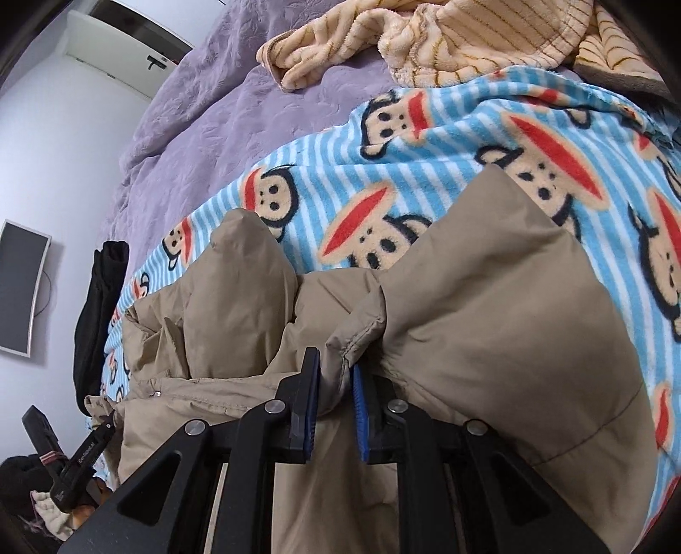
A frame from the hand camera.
Which of these two is further from the camera: the surface at (x=240, y=376), the surface at (x=513, y=342)? Tell me briefly.
Looks like the surface at (x=240, y=376).
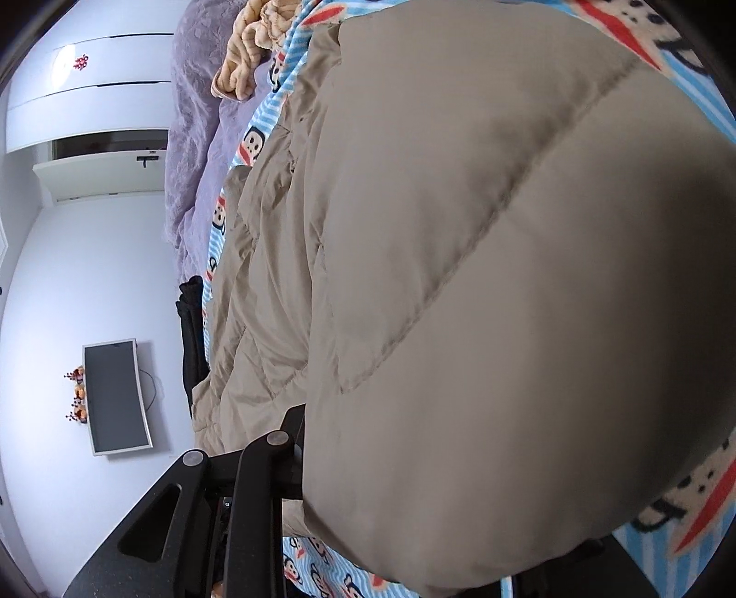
Which of these two is further from the camera: the surface at (x=130, y=209), the surface at (x=281, y=84)? Tell me briefly.
Looks like the surface at (x=130, y=209).
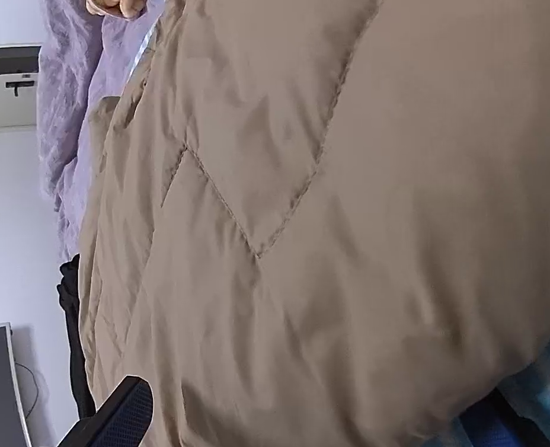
Which of these two is further from the camera: the surface at (x=454, y=286), the surface at (x=55, y=271)? Tell me briefly.
Looks like the surface at (x=55, y=271).
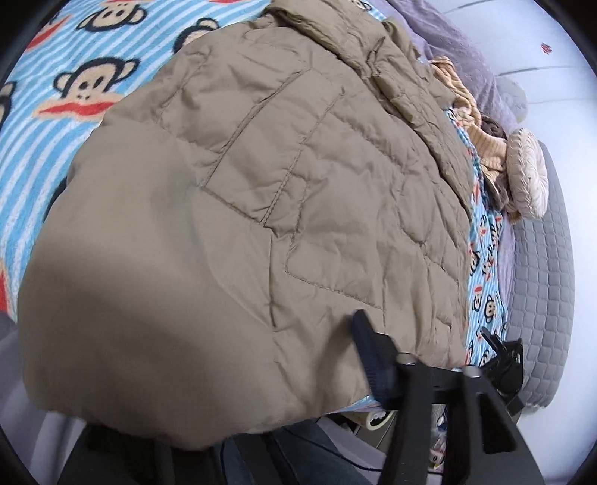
Which of these two is further from the camera: the surface at (x=262, y=356), the surface at (x=313, y=67)? Tell me briefly.
Looks like the surface at (x=313, y=67).
